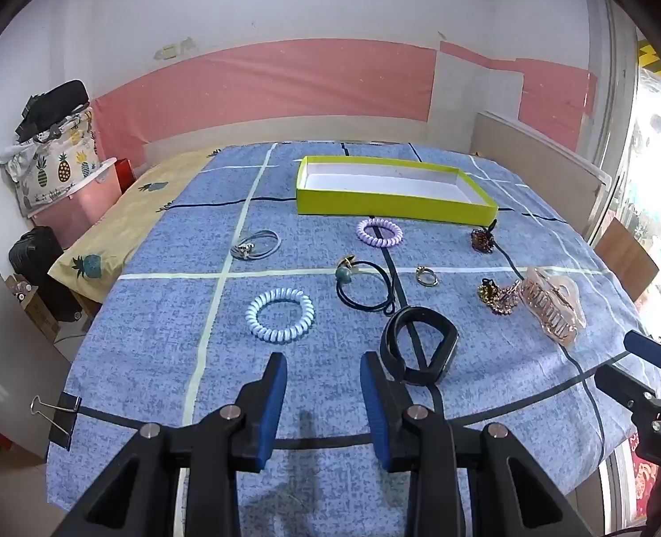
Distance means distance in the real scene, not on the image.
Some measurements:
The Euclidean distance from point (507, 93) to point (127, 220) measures 189.0 centimetres.
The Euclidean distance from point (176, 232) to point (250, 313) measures 18.5 centimetres.
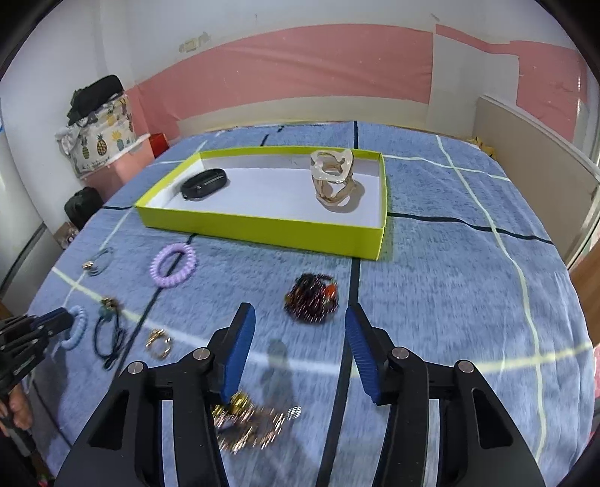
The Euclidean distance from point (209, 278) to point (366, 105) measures 132.6 centimetres.
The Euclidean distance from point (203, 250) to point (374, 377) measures 18.6 centimetres.
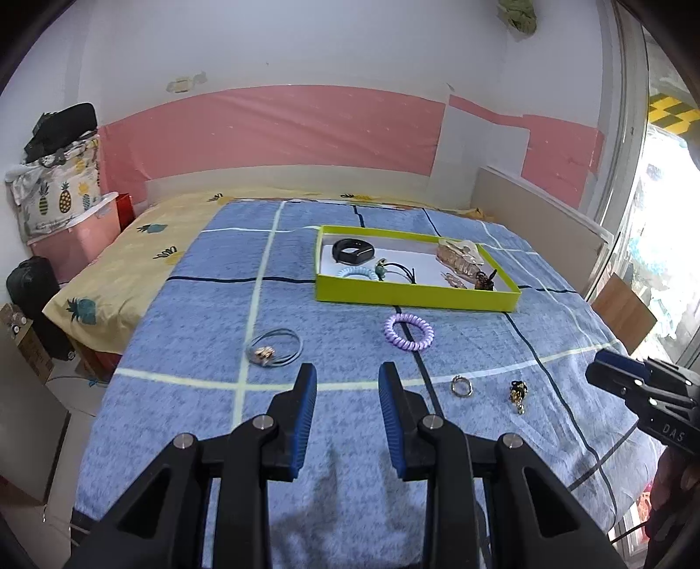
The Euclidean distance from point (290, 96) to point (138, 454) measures 150.2 centimetres.
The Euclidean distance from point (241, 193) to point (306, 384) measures 150.0 centimetres.
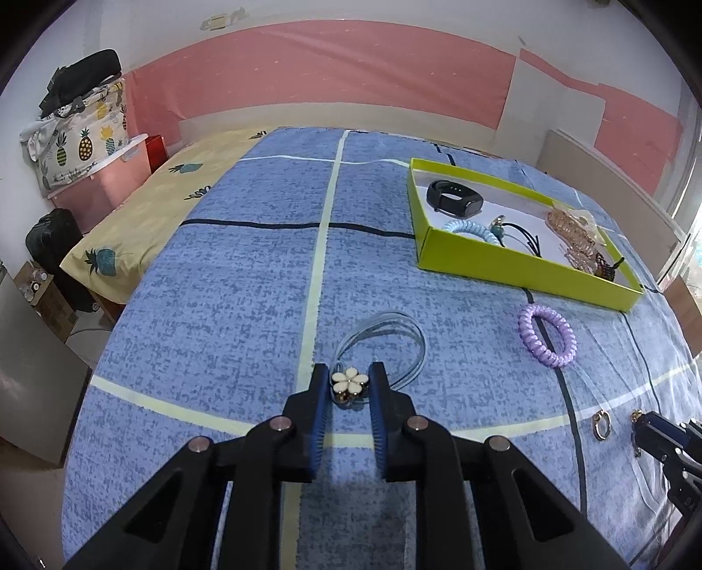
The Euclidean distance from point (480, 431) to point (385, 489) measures 5.6 centimetres.
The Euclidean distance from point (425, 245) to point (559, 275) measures 11.6 centimetres.
